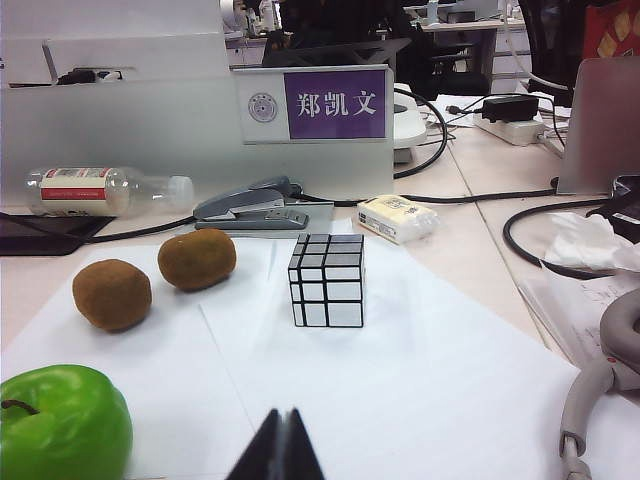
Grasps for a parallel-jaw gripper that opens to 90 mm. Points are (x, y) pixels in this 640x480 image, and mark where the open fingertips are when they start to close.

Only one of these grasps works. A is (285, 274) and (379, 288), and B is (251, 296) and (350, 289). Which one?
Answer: A

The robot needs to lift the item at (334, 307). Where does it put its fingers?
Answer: [[284, 280], [376, 281]]

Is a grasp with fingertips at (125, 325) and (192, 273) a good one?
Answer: No

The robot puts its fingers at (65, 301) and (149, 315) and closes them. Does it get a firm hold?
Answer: Yes

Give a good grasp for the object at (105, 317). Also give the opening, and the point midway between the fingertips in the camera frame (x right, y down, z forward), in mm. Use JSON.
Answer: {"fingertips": [[69, 300], [158, 305]], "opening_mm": 84, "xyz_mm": [-182, 55, 391]}

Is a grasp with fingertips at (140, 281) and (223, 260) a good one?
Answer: No

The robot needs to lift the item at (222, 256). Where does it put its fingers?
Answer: [[154, 267], [245, 266]]

